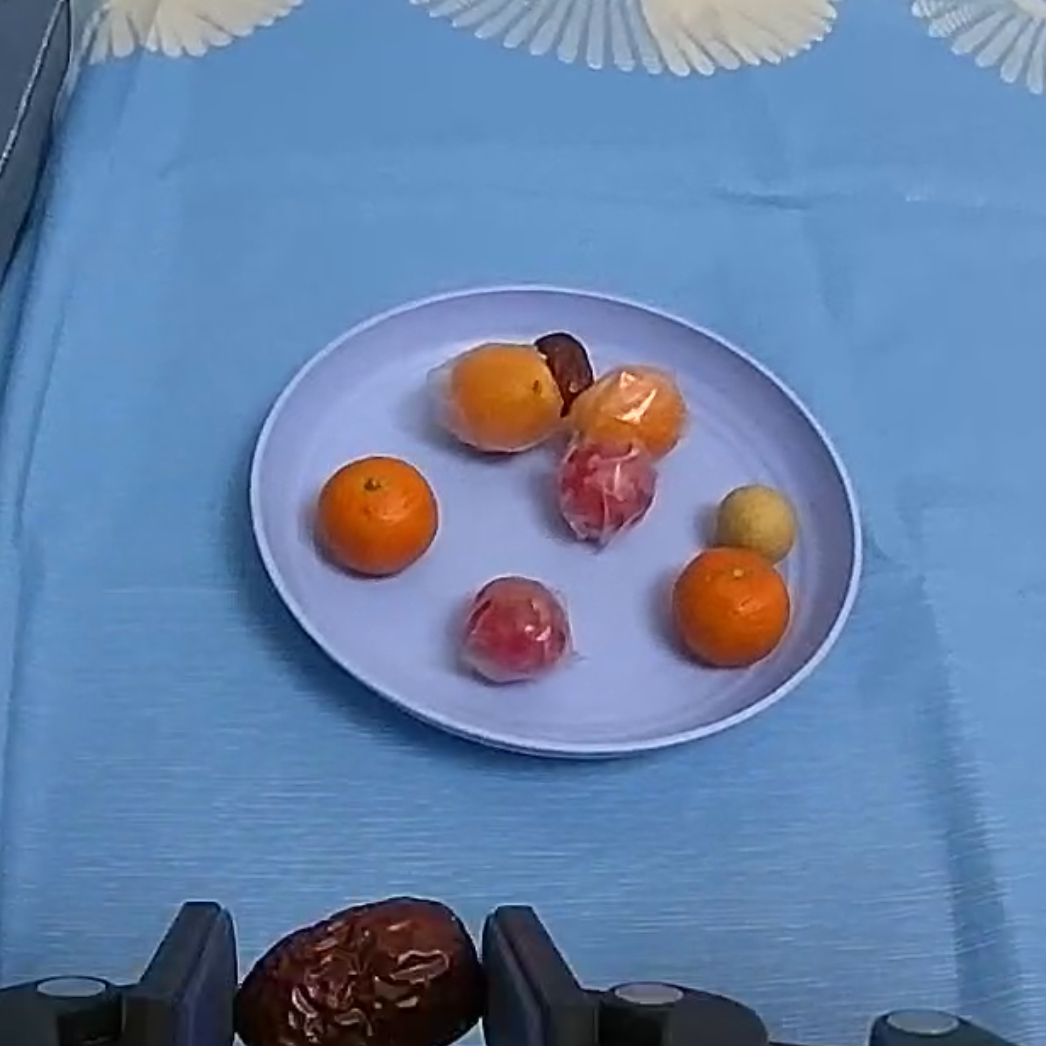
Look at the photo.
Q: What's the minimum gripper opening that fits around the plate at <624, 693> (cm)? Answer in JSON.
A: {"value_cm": 19.9}
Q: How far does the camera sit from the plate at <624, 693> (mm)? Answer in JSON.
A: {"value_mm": 377}
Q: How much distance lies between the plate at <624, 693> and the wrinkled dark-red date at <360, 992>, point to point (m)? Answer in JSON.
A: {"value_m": 0.255}
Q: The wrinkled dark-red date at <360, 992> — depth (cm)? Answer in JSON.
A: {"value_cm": 13.6}
